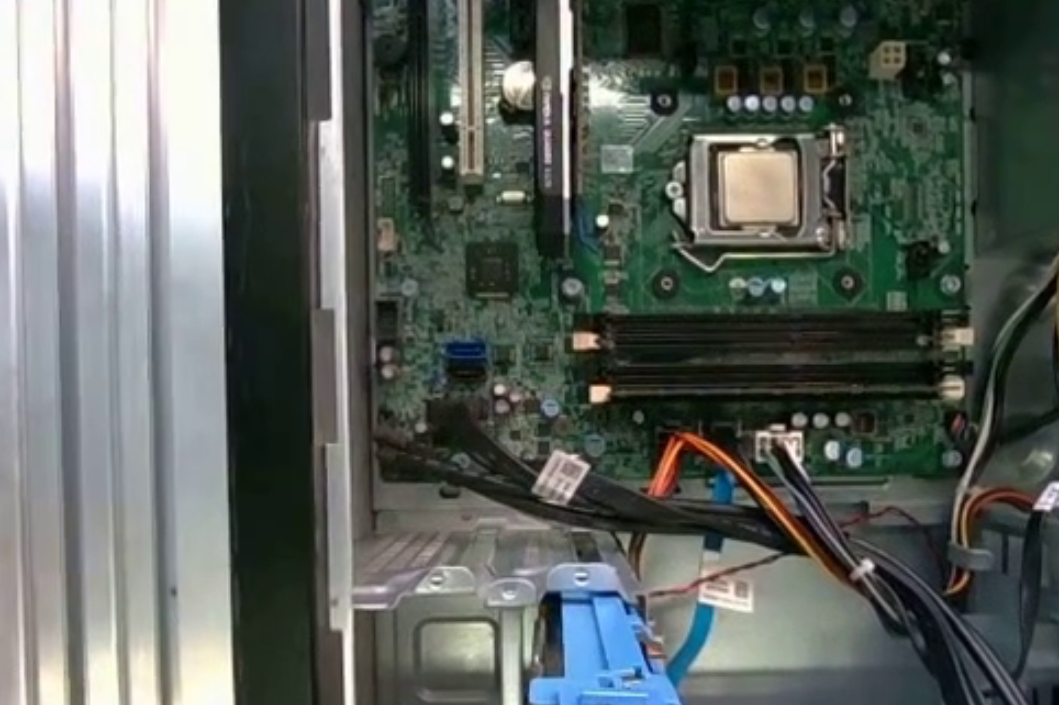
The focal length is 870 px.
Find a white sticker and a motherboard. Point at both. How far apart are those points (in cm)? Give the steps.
White sticker: at (563, 475), depth ≈ 28.8 cm
Motherboard: at (671, 126), depth ≈ 35.4 cm
Offset across the image ≈ 14.7 cm
Depth offset = 35.4 - 28.8 = 6.6 cm
Total distance = sqrt(offset across the image^2 + depth offset^2) = sqrt(14.7^2 + 6.6^2) = 16.1 cm
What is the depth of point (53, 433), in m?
0.37
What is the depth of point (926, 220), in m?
0.36
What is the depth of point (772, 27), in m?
0.35
